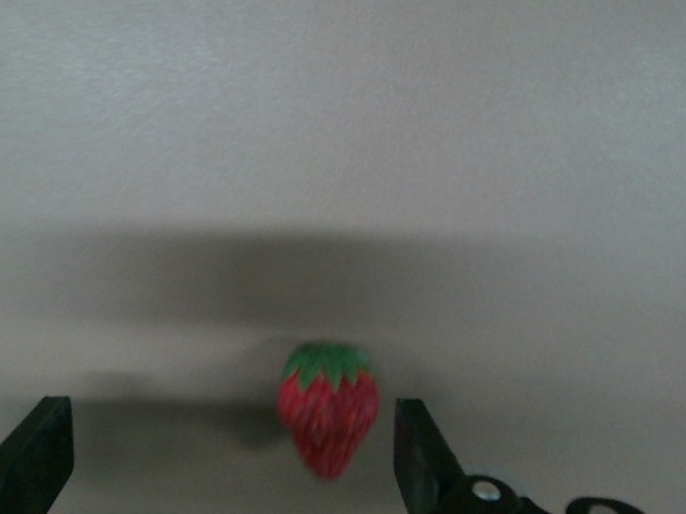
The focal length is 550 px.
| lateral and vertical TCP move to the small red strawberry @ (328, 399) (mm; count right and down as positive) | (+29, -2) |
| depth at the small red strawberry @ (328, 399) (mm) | 167 |
